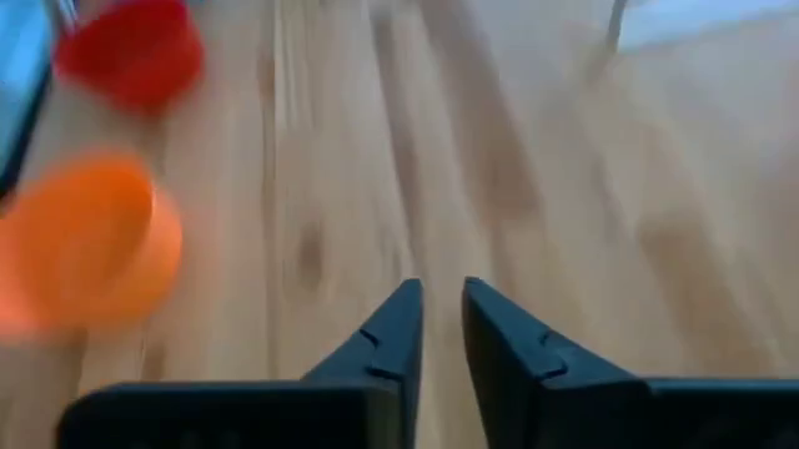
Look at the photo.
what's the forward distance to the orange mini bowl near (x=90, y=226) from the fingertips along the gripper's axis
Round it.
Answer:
18 centimeters
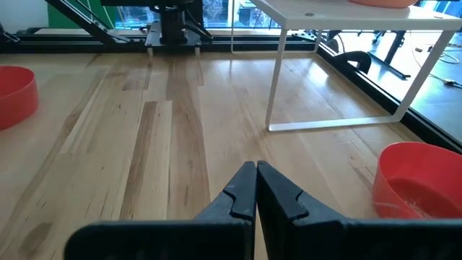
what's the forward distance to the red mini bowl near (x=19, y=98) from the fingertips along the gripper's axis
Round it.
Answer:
21 centimeters
